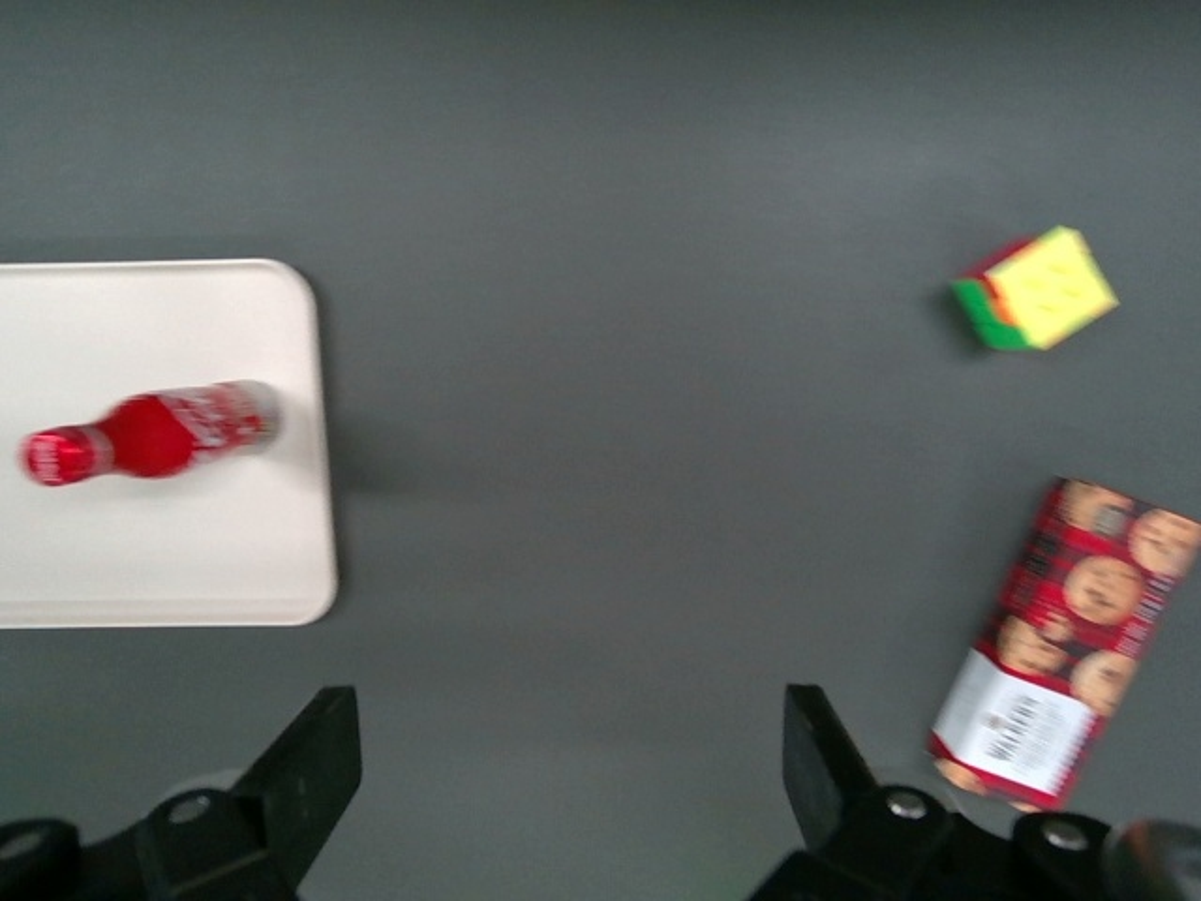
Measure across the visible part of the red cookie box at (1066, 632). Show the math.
Actual size ≈ 23.5 cm
Opposite edges: (987, 792), (1133, 500)
Size in pixels = √((1133 − 987)² + (792 − 500)²) = 326 px
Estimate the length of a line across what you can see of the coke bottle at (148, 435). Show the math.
Actual size ≈ 4.7 cm
Opposite edges: (143, 395), (155, 477)
Size in pixels = √((155 − 143)² + (477 − 395)²) = 83 px
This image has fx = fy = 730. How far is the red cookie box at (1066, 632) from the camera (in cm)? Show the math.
Depth = focal length × actual size ÷ size in pixels = 730 × 23.5 ÷ 326 = 52.6 cm
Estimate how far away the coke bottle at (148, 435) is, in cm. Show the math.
Depth = focal length × actual size ÷ size in pixels = 730 × 4.7 ÷ 83 = 41.3 cm
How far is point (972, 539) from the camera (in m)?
0.542
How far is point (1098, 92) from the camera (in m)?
0.494
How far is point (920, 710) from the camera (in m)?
0.563
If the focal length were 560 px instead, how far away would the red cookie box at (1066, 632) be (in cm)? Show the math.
Depth = focal length × actual size ÷ size in pixels = 560 × 23.5 ÷ 326 = 40.4 cm
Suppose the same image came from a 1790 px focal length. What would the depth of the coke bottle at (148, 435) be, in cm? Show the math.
Depth = focal length × actual size ÷ size in pixels = 1790 × 4.7 ÷ 83 = 101.4 cm
